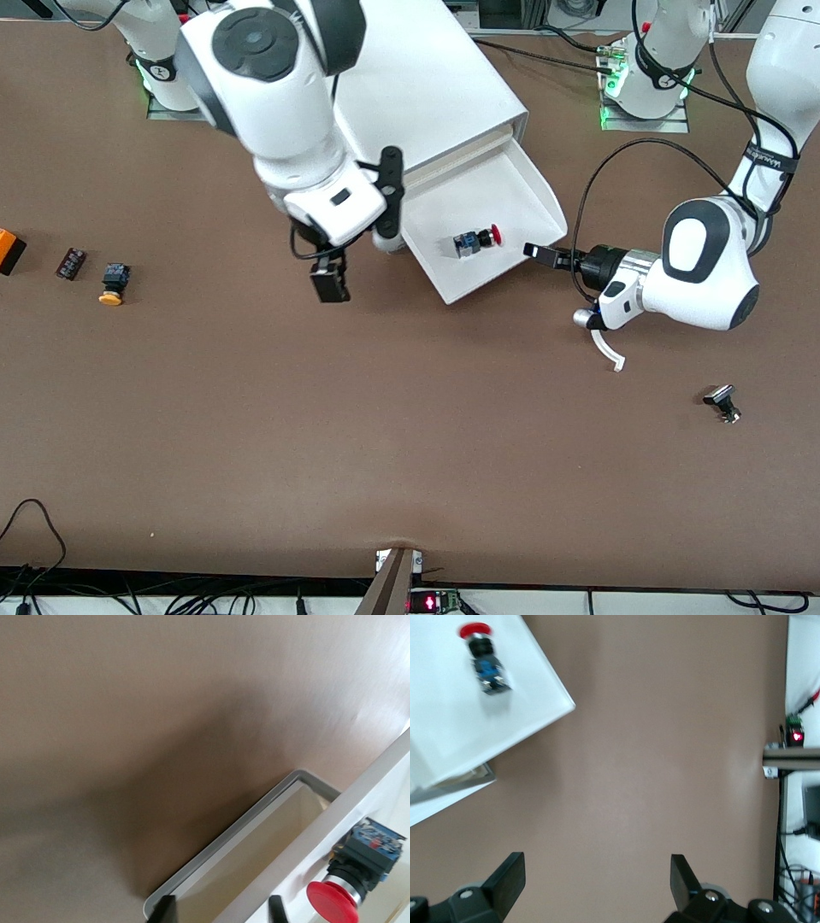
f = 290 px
Query: The button seen at column 353, row 875, left or right of the fingertips, and how much?
[A] left: 82 millimeters
[B] right: 82 millimeters
Result: B
Query: how far in front of the tool tip is the button seen at column 353, row 875, along the approach
[A] 23 millimeters
[B] 3 millimeters
[C] 6 millimeters
[D] 12 millimeters
Result: A
